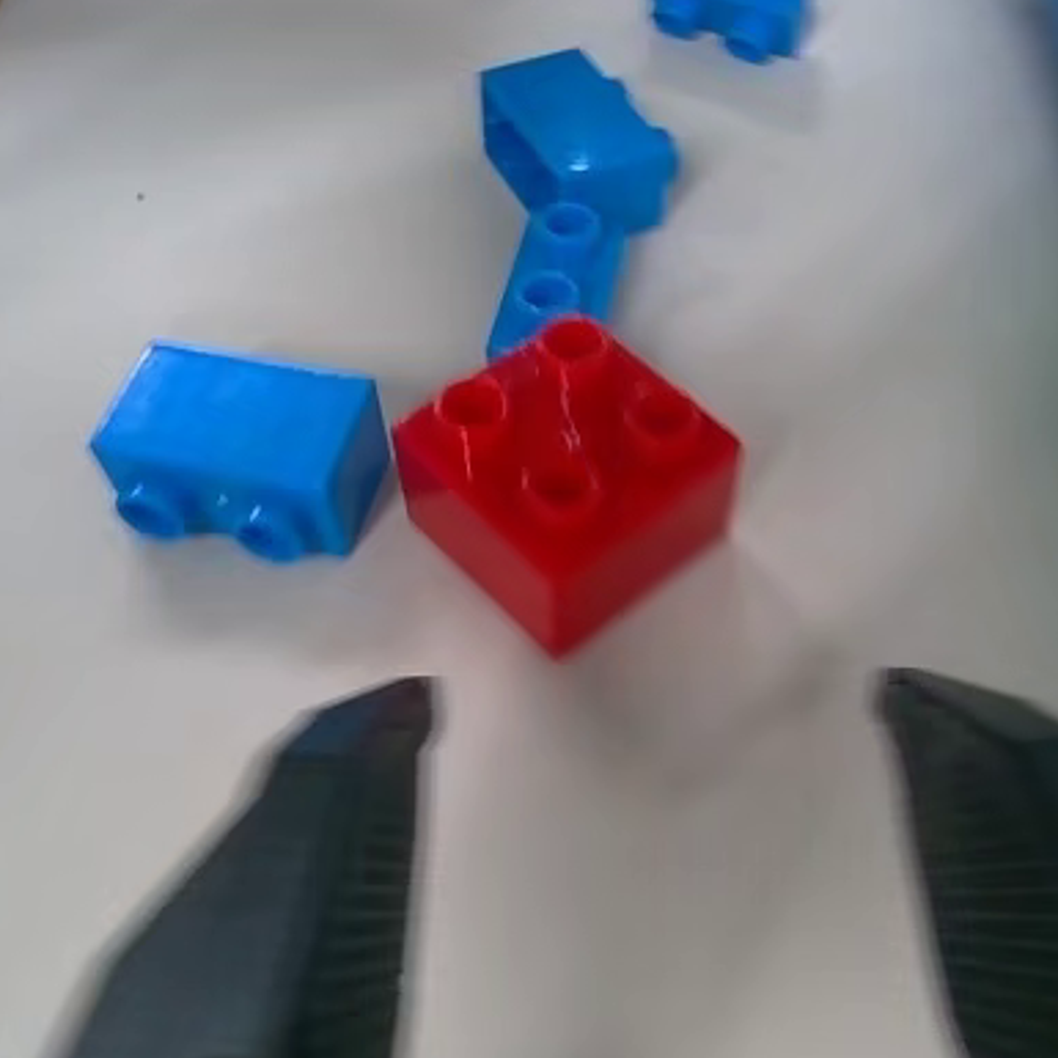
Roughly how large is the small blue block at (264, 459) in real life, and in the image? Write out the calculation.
Actual size: about 3.6 cm
Endpoints: (99, 430), (380, 480)
Size in the image = sqrt((380 - 99)^2 + (480 - 430)^2) = 285 px
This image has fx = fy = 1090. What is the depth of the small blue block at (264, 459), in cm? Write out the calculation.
Distance = focal length * actual size / size in the image = 1090 * 3.6 / 285 = 13.8 cm
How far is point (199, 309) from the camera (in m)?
0.172
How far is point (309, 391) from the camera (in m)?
0.142
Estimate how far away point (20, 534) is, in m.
0.150
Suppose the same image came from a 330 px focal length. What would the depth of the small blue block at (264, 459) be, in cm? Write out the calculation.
Distance = focal length * actual size / size in the image = 330 * 3.6 / 285 = 4.2 cm
